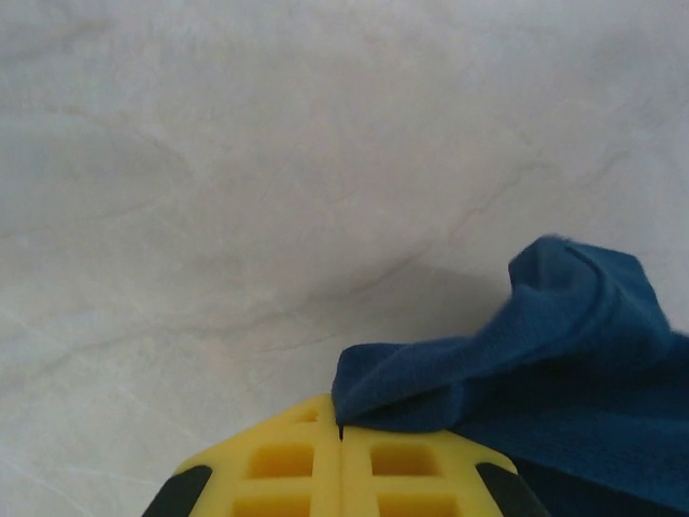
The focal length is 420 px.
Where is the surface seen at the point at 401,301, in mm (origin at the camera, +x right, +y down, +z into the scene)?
(27, 18, 185)

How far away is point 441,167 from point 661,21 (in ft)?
0.58

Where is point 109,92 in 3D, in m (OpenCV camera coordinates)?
(-0.084, -0.062, 0.154)

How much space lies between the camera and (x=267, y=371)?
166mm

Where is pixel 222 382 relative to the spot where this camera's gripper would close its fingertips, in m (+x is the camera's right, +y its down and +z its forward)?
(-0.045, 0.012, 0.068)

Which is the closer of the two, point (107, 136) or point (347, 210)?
point (107, 136)

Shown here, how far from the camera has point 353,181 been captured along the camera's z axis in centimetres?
18.1

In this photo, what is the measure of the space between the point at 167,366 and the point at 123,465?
37 millimetres

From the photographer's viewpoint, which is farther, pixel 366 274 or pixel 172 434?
pixel 366 274

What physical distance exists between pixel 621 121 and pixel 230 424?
0.25 meters

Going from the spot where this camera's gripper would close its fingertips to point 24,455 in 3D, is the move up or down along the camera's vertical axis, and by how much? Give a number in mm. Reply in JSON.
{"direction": "down", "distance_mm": 30}

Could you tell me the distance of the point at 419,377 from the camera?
7.5 cm

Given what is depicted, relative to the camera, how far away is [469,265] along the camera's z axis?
196 millimetres

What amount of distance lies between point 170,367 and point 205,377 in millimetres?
13

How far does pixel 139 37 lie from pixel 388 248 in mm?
128

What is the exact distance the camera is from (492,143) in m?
0.20

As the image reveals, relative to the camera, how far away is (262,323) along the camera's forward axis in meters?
0.17

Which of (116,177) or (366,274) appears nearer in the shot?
(116,177)

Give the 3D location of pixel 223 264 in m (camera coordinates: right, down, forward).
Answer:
(-0.044, 0.002, 0.163)

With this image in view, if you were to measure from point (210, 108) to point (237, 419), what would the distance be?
0.12 metres

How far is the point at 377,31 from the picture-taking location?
0.19m

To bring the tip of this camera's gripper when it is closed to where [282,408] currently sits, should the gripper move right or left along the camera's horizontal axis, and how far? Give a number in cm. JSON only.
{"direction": "left", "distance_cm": 2.3}

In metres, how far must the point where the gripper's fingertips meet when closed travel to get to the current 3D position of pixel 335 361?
0.08

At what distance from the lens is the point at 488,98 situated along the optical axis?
20.4 centimetres

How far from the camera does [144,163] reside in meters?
0.16
